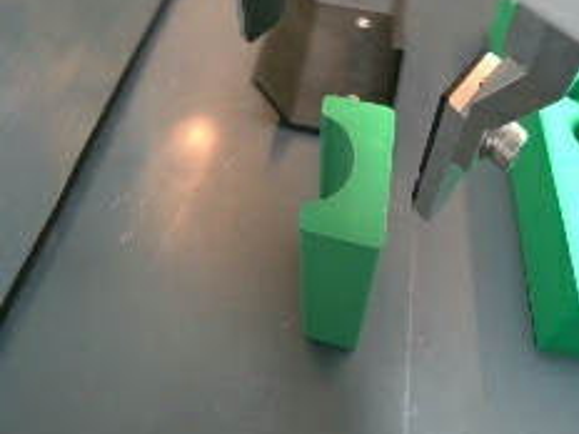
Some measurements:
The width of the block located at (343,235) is 1.4 inches.
